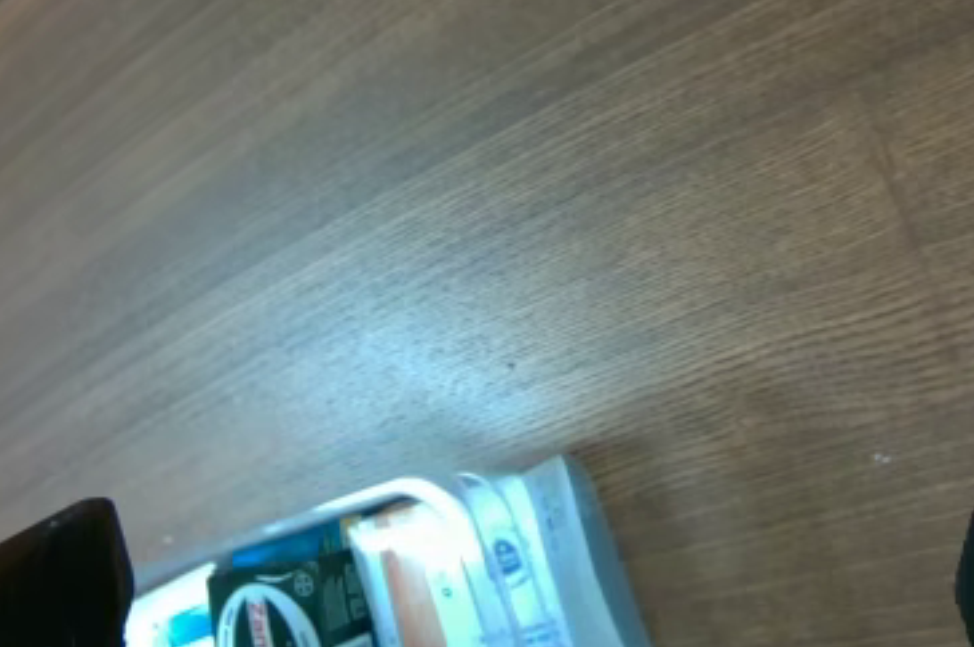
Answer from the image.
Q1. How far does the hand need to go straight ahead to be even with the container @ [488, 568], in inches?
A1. 5.7 inches

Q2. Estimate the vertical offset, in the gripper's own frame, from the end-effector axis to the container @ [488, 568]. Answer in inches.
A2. 6.0 inches down

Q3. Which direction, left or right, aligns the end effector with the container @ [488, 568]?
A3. Left

